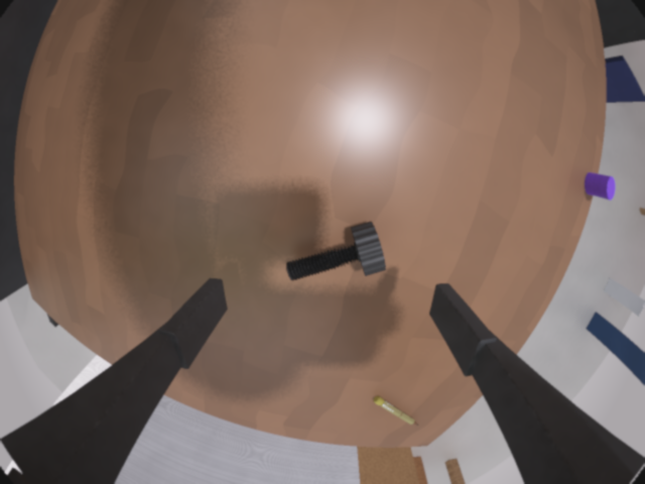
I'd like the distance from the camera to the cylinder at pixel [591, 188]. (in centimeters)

12.0

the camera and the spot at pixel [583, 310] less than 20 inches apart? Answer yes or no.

No.

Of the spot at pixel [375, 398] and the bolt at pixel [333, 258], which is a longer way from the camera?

spot at pixel [375, 398]

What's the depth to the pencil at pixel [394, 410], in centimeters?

19.5

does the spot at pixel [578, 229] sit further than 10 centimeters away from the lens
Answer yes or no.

Yes.

